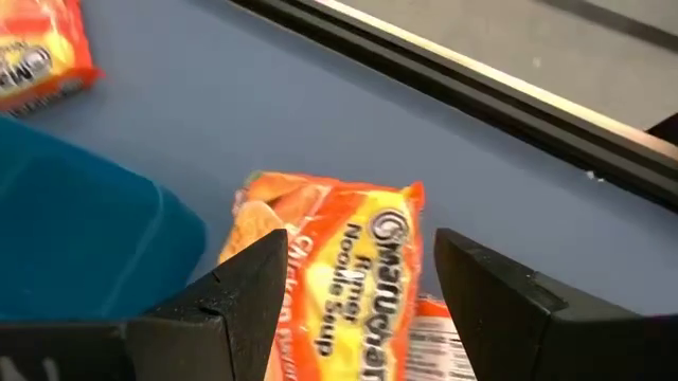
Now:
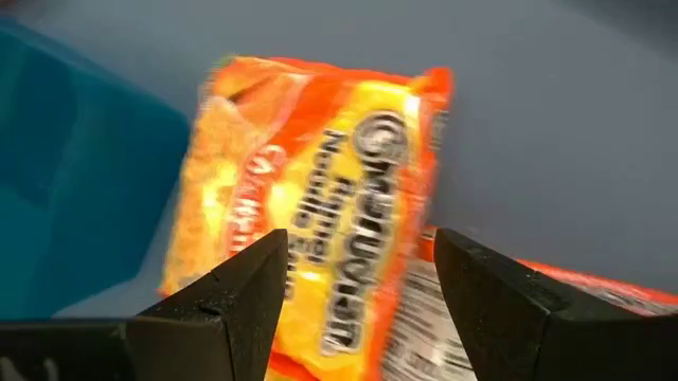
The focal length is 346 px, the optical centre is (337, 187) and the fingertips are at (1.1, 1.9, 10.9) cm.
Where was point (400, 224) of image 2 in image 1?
[407, 285]
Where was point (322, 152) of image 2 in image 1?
[346, 239]
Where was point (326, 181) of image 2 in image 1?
[350, 260]
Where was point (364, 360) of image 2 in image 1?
out of view
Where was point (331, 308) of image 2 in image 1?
[363, 357]
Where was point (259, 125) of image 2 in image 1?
[292, 221]
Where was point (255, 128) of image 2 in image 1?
[290, 224]
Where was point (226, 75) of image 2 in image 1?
[259, 186]
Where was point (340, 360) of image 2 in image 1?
out of view
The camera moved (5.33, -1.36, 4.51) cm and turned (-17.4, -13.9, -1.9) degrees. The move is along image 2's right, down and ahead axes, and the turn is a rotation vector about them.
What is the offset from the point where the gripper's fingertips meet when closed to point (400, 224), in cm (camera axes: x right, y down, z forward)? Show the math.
Match in image 1: (407, 285)
Lens distortion: small
Without the rotation = (407, 285) rotated by (17.4, 13.9, 1.9) degrees = (495, 184)
Disparity in x = 495 - 400 = 95 px
Pixels from centre = 495 - 337 = 158 px
Depth = (focal length * move right - pixels from centre * move ahead) / disparity = (346 * 5.33 - 158 * 4.51) / 95 = (1844.18 - 712.58) / 95 = 1131.6 / 95 = 11.9 cm
Right of the camera = (x - centre x) * depth / focal length = (400 - 337) * 11.9 / 346 = 2.2 cm
Down from the camera = (y - centre y) * depth / focal length = (224 - 187) * 11.9 / 346 = 1.3 cm
Offset = (right, down, depth) - fingertips = (2.2, 1.3, 11.9) - (1.1, 1.9, 10.9) = (1.1, -0.6, 1.0) cm
Between the fingers? maybe
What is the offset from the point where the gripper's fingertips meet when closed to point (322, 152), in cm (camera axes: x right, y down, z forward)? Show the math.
Match in image 1: (346, 239)
Lens distortion: small
Without the rotation = (346, 239) rotated by (17.4, 13.9, 1.9) degrees = (433, 134)
Disparity in x = 433 - 322 = 111 px
Pixels from centre = 433 - 337 = 96 px
Depth = (focal length * move right - pixels from centre * move ahead) / disparity = (346 * 5.33 - 96 * 4.51) / 111 = (1844.18 - 432.96) / 111 = 1411.22 / 111 = 12.7 cm
Right of the camera = (x - centre x) * depth / focal length = (322 - 337) * 12.7 / 346 = -0.6 cm
Down from the camera = (y - centre y) * depth / focal length = (152 - 187) * 12.7 / 346 = -1.3 cm
Offset = (right, down, depth) - fingertips = (-0.6, -1.3, 12.7) - (1.1, 1.9, 10.9) = (-1.7, -3.2, 1.8) cm
Between the fingers? no
